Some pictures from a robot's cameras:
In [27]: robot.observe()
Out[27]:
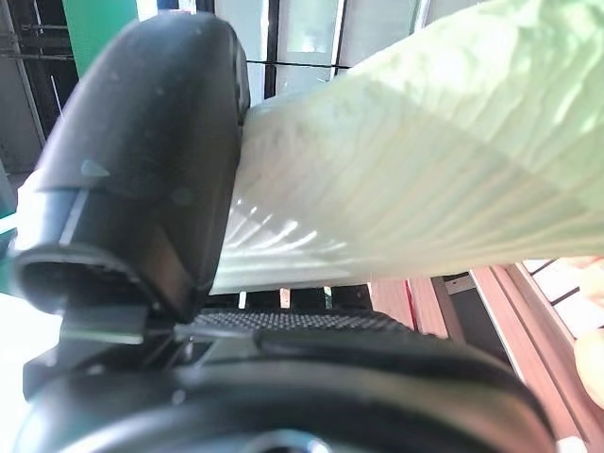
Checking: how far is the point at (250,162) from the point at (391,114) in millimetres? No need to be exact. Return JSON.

{"value_mm": 42}

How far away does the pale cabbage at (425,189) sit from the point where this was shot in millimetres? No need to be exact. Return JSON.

{"value_mm": 81}

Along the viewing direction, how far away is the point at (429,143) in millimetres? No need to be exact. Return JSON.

{"value_mm": 79}

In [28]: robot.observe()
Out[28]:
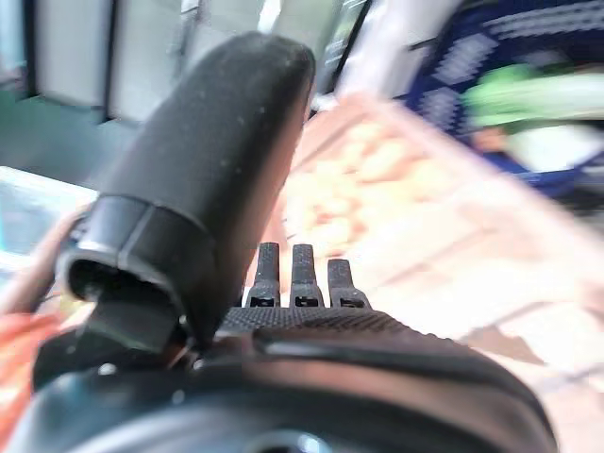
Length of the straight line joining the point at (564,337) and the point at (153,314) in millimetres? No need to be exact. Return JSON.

{"value_mm": 362}

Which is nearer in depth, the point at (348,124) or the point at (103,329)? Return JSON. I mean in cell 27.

{"value": "point at (103,329)"}

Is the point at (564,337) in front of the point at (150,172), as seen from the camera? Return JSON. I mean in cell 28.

{"value": false}

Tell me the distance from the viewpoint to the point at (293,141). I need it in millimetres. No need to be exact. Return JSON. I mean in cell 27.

{"value_mm": 81}

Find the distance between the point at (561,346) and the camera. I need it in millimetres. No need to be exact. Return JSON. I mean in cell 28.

{"value_mm": 254}

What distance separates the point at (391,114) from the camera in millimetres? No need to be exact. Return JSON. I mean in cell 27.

{"value_mm": 79}

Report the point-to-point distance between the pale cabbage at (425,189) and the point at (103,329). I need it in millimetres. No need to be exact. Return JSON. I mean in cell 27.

{"value_mm": 85}

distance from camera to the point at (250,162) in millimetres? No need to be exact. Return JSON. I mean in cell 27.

{"value_mm": 83}

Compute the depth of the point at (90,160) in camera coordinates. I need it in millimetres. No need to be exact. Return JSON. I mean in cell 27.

{"value_mm": 48}

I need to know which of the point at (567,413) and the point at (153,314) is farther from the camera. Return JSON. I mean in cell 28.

{"value": "point at (567,413)"}

